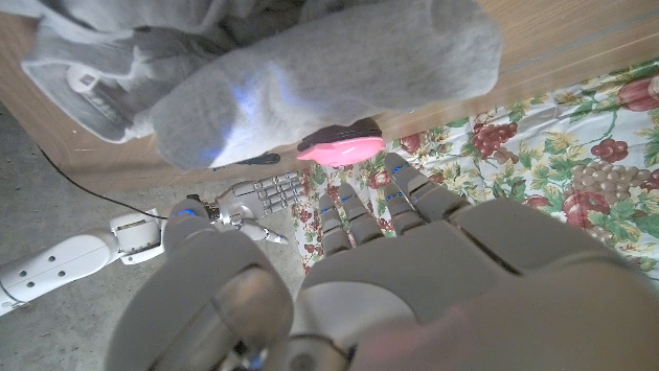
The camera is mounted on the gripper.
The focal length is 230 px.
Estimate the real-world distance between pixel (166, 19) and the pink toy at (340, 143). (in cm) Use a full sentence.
Measured in 3D, the distance from pixel (166, 19) to the pink toy at (340, 143) is 27 cm.
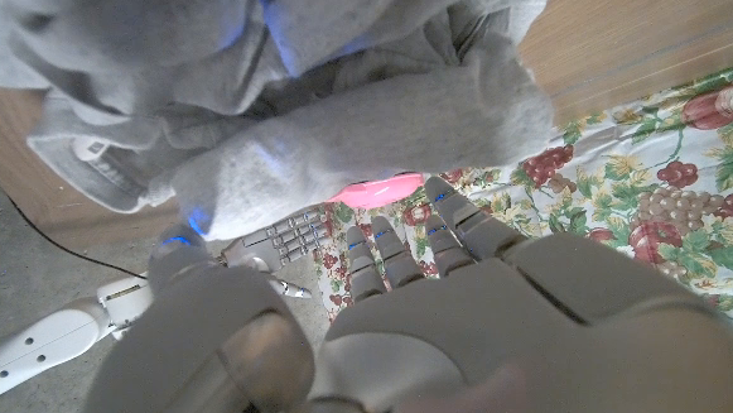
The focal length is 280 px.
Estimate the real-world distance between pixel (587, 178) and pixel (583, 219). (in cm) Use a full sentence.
Measured in 3D, the distance from pixel (587, 178) to pixel (583, 219) is 7 cm.
